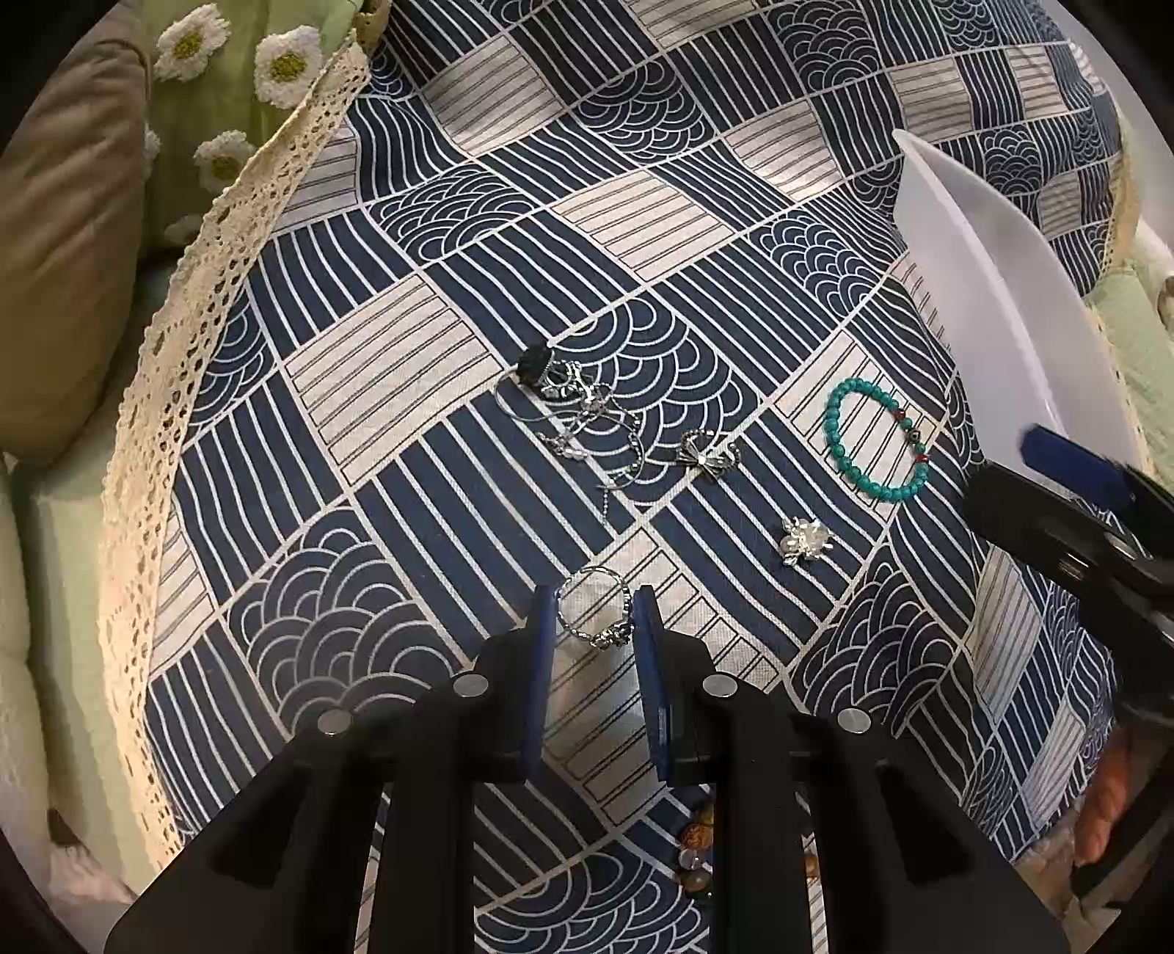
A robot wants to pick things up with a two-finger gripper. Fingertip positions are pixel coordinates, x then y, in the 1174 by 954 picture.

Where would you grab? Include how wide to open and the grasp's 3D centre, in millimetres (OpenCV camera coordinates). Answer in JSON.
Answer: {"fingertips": [[539, 413], [543, 335]], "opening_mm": 35, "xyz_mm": [-16, -42, 161]}

